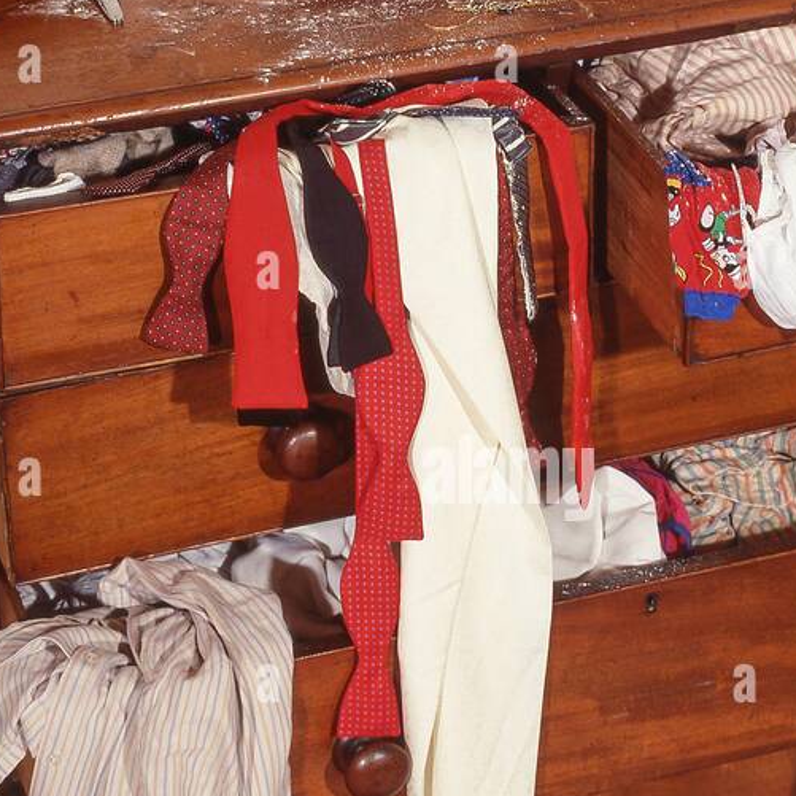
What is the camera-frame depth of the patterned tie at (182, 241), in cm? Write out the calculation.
Edge pixels: (208, 156), (185, 357)
Physical size across the view ≈ 15.5 cm
Apparent size = √((208 − 185)² + (357 − 156)²) = 202 px
Focal length ≈ 2470 px
Distance from the camera = focal length × physical size / apparent size = 2470 × 15.5 / 202 = 189.5 cm
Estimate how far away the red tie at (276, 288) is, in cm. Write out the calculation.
Edge pixels: (252, 123), (584, 494)
Physical size across the view ≈ 37.6 cm
Apparent size = √((584 − 252)² + (494 − 123)²) = 498 px
Distance from the camera = focal length × physical size / apparent size = 2470 × 37.6 / 498 = 186.5 cm
